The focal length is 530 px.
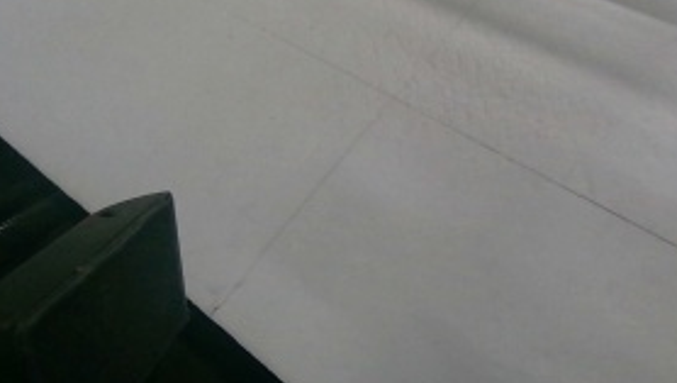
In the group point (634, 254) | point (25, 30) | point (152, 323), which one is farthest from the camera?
point (25, 30)

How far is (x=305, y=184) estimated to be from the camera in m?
0.210

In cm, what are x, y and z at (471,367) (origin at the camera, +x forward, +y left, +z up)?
(16.6, -4.3, -5.6)

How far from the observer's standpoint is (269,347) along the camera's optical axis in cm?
18.5

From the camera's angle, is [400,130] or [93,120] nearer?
[400,130]

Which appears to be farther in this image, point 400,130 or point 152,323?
point 400,130

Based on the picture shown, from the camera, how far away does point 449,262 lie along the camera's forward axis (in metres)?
0.183

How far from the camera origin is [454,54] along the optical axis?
222 mm

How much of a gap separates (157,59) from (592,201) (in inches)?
8.01

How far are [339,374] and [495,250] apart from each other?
0.220 ft

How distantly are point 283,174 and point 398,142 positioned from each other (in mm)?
47

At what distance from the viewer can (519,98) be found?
206 millimetres

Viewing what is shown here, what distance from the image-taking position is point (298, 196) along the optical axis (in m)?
0.208

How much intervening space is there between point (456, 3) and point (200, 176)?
0.136 m

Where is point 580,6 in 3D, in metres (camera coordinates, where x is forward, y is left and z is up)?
(0.221, -0.107, 0.082)

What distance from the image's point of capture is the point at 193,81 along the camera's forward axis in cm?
24.7

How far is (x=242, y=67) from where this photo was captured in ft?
0.804

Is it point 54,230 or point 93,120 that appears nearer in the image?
point 54,230

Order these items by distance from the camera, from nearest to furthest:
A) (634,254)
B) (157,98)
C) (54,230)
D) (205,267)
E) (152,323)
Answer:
(152,323)
(634,254)
(205,267)
(54,230)
(157,98)

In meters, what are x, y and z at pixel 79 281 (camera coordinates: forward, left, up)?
(0.067, 0.031, -0.011)

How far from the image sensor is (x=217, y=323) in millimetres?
193

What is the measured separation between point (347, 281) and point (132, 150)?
0.115 m

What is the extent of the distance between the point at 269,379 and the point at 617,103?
0.164 m
